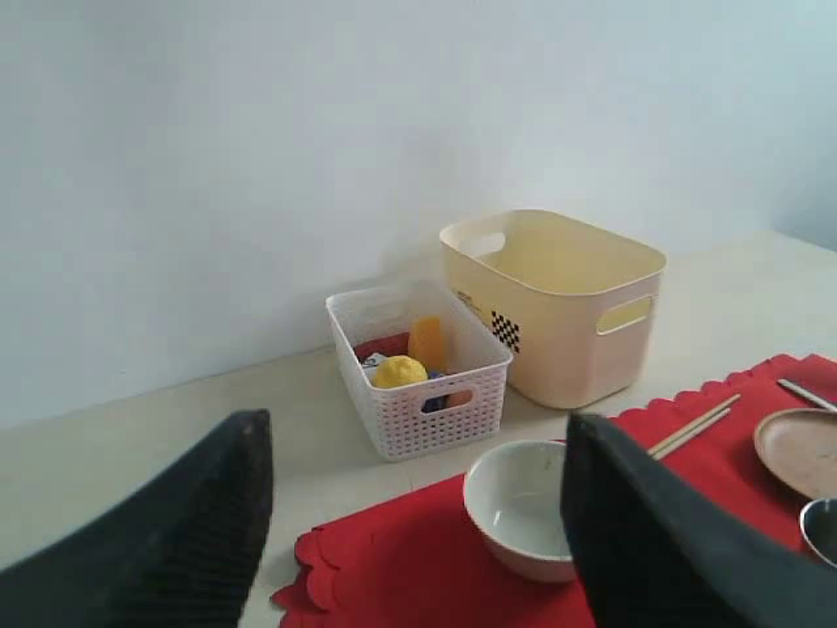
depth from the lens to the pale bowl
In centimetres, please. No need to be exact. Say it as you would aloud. Fifty-four centimetres
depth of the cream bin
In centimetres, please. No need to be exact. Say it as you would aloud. Sixty-one centimetres
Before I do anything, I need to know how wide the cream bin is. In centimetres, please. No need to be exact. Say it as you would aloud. Twenty-two centimetres
